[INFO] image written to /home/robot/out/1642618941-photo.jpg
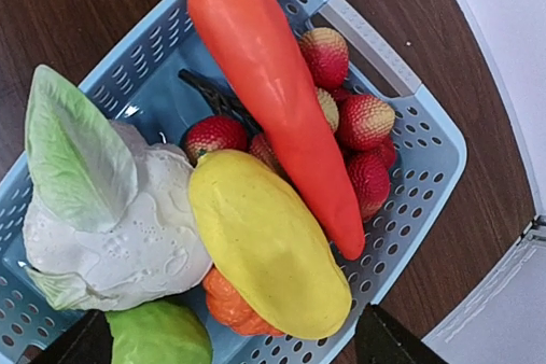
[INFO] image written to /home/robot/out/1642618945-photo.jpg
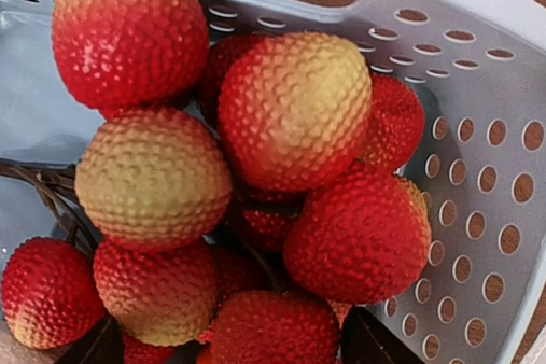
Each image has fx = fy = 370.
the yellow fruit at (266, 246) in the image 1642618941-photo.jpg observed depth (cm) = 15.7
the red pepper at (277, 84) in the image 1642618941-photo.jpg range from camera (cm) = 17.4
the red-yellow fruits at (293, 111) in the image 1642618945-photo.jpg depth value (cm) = 6.8
